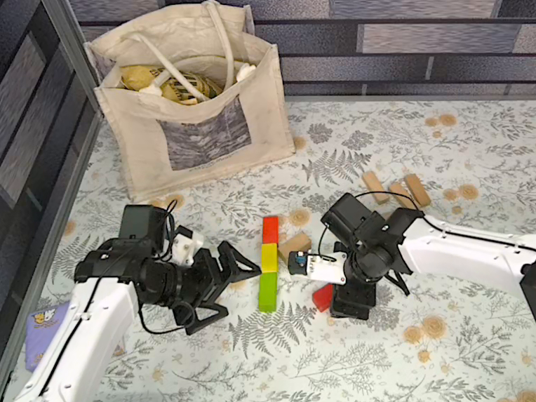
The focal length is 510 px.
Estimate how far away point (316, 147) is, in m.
1.145
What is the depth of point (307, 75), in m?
1.227
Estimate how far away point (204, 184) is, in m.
1.085
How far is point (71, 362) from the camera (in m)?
0.475
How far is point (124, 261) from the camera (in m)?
0.588
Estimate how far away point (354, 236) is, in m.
0.727
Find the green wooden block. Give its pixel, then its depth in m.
(268, 284), 0.922 m
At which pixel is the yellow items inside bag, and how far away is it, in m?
(132, 78), 0.924 m
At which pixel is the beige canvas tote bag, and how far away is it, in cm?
(186, 92), 91.5 cm
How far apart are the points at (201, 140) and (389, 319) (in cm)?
46.3
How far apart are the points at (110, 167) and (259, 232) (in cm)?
37.7
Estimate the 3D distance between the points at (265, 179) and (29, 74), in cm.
50.2
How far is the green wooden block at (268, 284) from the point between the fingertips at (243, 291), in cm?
11.9
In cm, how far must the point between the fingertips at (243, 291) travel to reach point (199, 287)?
10.3
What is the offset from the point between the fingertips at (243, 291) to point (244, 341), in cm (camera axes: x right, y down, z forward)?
-0.7, 10.4, 6.5
